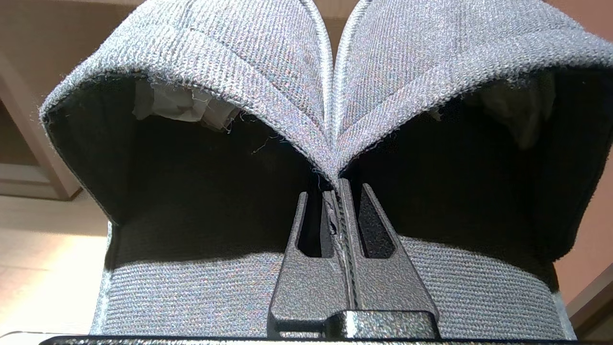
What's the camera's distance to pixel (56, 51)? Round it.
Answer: 90 cm from the camera.
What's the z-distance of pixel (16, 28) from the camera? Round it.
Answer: I'd say 78 cm.
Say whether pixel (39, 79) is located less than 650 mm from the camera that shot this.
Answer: No.
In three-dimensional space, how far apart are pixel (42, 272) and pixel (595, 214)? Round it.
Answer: Estimated: 120 cm.
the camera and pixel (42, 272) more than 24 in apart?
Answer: Yes.
